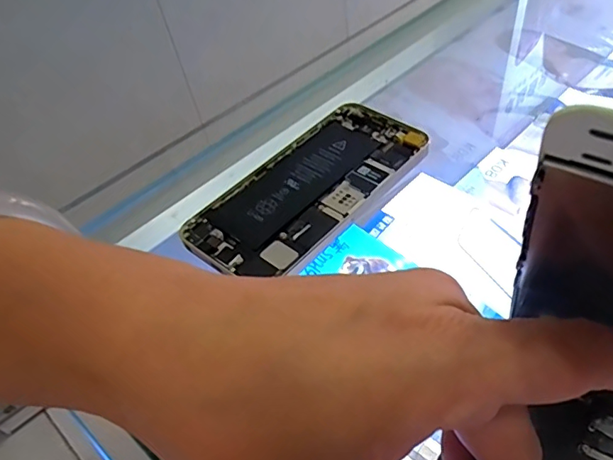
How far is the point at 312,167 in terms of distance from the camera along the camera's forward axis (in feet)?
0.840

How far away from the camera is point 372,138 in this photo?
0.269m

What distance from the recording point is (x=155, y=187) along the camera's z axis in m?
0.271

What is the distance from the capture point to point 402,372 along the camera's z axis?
9.5 centimetres

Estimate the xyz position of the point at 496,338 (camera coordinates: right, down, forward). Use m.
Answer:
(0.040, 0.023, 0.100)

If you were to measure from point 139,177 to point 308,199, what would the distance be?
9.5 cm

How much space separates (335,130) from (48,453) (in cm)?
118.4

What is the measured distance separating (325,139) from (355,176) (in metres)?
0.034

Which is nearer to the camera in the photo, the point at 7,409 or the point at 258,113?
the point at 258,113

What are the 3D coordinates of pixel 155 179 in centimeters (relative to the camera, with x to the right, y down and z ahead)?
(-7.6, -2.5, 27.4)

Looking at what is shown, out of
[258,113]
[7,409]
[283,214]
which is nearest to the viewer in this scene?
[283,214]

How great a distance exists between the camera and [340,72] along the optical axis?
323mm

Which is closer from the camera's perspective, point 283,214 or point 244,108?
point 283,214

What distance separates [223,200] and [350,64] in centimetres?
13.8

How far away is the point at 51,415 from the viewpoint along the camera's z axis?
1.167m

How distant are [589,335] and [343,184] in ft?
0.508

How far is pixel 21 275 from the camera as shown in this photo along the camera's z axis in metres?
0.156

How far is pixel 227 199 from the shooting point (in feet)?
0.819

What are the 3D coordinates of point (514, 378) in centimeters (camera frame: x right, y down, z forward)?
(4.2, 3.0, 9.5)

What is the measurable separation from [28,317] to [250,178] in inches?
5.07

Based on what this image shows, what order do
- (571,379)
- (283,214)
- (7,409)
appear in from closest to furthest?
(571,379)
(283,214)
(7,409)

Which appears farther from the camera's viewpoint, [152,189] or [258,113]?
[258,113]

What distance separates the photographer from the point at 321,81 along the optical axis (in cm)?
31.8
